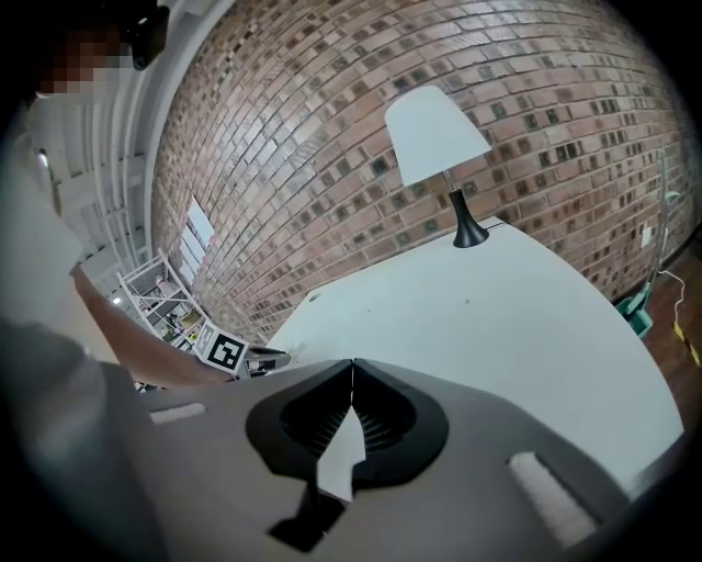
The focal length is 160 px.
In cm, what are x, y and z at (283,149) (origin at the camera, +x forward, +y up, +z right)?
(48.7, 47.5, -25.2)

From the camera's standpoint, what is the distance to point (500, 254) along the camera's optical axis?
271 mm

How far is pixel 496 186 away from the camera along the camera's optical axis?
359mm

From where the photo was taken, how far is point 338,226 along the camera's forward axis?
0.592 metres

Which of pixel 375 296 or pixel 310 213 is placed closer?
pixel 375 296

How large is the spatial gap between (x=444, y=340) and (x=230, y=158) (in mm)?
996

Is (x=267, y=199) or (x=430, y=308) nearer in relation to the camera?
(x=430, y=308)

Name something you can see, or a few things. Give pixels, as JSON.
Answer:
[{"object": "metal shelf rack", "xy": [165, 307]}]

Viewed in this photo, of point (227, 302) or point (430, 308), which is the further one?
point (227, 302)

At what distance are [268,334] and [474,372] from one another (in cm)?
144.2

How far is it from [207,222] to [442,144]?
1214 mm

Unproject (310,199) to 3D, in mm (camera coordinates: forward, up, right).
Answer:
(565, 298, -154)

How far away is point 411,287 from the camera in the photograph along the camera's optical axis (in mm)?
367

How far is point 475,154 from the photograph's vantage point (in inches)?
8.29

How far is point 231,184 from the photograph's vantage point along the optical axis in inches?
24.49

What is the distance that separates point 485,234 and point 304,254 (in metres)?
0.656

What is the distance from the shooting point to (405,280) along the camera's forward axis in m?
0.407

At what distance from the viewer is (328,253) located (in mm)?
666
